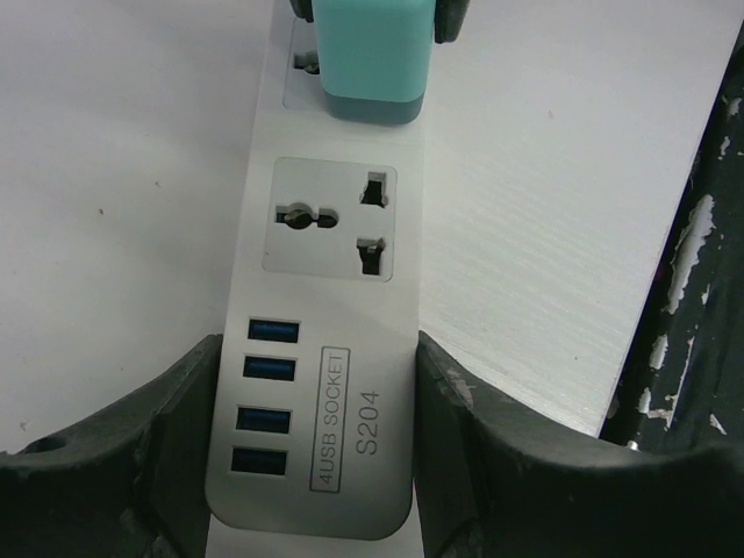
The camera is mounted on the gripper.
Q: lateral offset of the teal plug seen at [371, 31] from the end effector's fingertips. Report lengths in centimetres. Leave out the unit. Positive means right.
1.3
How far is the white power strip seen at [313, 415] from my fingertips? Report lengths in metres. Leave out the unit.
0.034
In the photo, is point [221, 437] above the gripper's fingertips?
no
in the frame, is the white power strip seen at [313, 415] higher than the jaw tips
no
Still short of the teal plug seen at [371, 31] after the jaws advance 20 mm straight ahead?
yes
